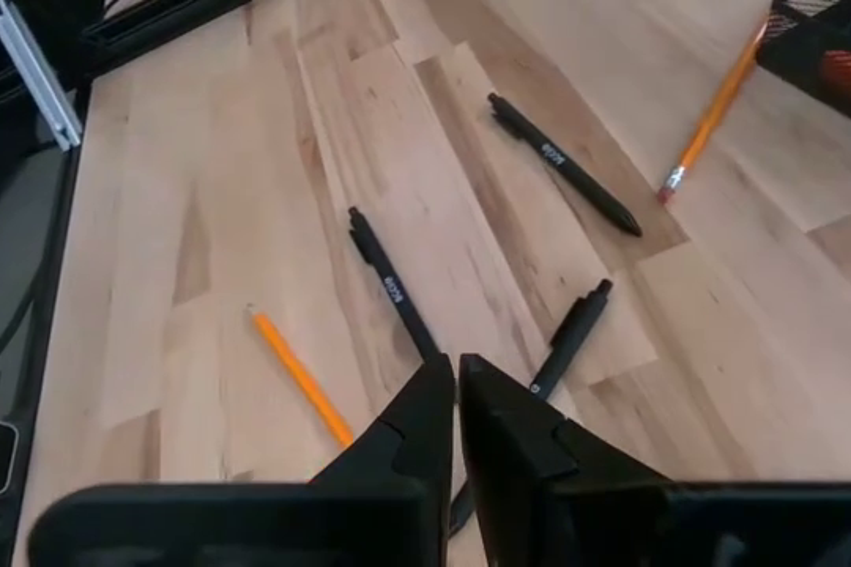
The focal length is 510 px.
(1) From which side of the photo should a sideways-moving cover start so that the black pen at pixel x=509, y=117 stays visible longer than the orange pencil at pixel x=334, y=422, left or right?
Solution: Left
(2) Suppose the picture is rotated 180 degrees. Which side of the gripper would the black pen at pixel x=509, y=117 then be on, right or left?
Solution: Left
(3) In an image editor, if I drag the orange pencil at pixel x=334, y=422 horizontally until it overlaps the gripper, which direction, right or left, do I drag?
Solution: Right
(4) If a horizontal line sweeps up the photo from its bottom edge, which would it touch first, the orange pencil at pixel x=334, y=422 or the black pen at pixel x=509, y=117?
Solution: The orange pencil
